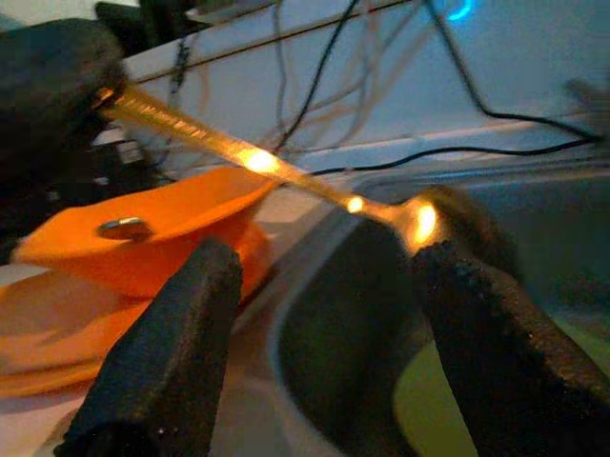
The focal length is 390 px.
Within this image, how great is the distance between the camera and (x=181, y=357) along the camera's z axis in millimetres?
63

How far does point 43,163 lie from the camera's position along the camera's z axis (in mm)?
92

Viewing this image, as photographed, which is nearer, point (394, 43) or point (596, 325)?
point (596, 325)

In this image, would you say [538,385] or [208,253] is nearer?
[538,385]

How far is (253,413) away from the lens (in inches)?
5.45

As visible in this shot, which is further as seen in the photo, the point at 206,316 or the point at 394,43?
the point at 394,43

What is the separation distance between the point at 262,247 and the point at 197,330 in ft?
0.731

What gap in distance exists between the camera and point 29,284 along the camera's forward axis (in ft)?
1.008

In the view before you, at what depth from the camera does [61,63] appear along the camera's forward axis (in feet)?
0.315

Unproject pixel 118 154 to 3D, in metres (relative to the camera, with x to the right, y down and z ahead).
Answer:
(-0.309, -0.116, 0.635)

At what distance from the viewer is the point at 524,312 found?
68 mm

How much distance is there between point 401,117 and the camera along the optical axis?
0.490 m

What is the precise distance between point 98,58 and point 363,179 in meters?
0.388

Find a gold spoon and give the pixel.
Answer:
[258,157]

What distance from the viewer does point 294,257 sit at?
280 millimetres

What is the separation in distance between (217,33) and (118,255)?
427 mm

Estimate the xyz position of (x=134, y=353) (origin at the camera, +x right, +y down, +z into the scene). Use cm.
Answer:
(-2.8, 2.1, 6.2)

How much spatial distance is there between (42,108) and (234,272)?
59mm
